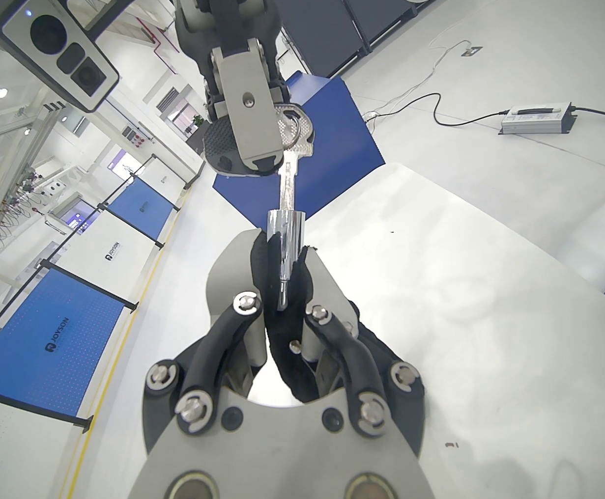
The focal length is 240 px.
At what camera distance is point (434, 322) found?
31.2 cm

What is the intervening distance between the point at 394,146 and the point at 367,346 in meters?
1.908

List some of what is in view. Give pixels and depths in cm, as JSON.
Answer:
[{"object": "silver key", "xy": [293, 152], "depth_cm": 12.6}]

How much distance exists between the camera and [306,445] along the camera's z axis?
0.054 metres

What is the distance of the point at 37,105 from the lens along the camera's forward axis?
3.722 meters

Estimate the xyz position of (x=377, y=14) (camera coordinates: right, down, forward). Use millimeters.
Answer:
(1079, -3330, 3226)

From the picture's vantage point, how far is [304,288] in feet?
0.343

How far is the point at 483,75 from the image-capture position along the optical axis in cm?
156.9

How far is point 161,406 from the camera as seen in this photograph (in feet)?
0.196

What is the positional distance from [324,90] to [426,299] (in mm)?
489

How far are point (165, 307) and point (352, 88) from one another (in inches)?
138.81

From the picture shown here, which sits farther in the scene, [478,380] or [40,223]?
[40,223]

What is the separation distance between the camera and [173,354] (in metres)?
1.787

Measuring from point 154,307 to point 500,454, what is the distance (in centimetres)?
315.4

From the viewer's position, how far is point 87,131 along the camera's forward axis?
462.0 cm

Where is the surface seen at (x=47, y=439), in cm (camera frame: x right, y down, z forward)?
(-237.5, 178.9, 173.8)

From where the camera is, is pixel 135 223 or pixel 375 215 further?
pixel 135 223

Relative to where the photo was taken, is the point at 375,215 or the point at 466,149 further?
the point at 466,149
